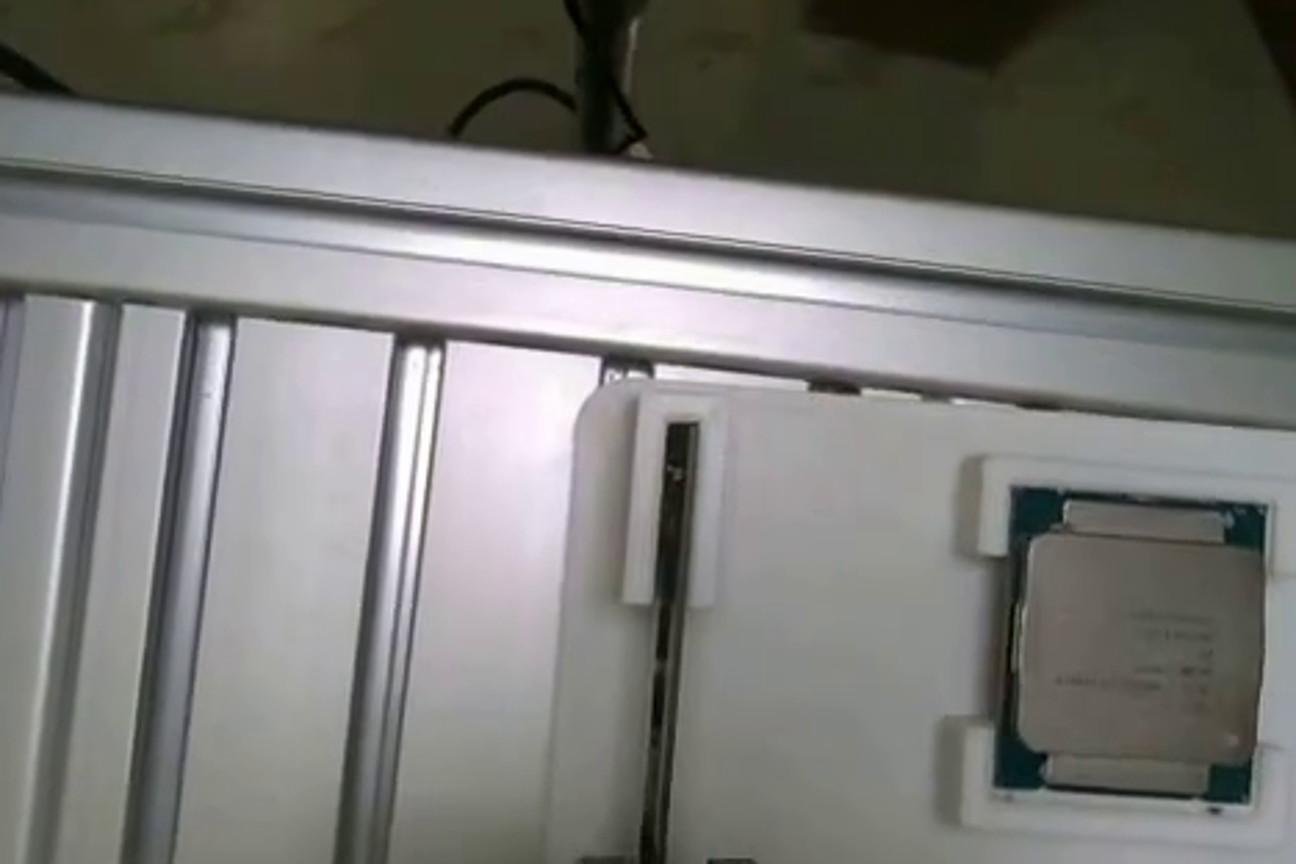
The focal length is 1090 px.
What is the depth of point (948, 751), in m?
0.197
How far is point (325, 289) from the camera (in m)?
0.208
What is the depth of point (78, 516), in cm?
20.8
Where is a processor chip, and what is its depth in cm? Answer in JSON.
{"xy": [1139, 594], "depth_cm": 18.7}
